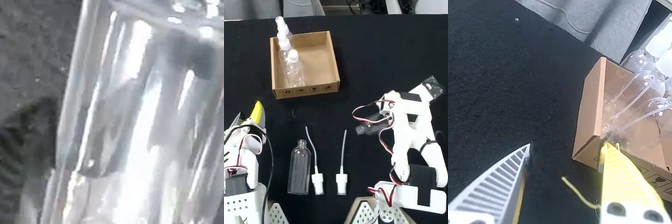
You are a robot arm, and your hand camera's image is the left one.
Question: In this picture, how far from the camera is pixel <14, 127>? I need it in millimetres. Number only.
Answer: 118

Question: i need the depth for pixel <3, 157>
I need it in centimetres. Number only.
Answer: 11.1

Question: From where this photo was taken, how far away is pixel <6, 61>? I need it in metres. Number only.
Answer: 0.155

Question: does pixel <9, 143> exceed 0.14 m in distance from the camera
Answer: No

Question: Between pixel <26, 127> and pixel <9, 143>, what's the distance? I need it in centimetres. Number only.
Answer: 0.6

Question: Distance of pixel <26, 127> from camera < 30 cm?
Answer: Yes

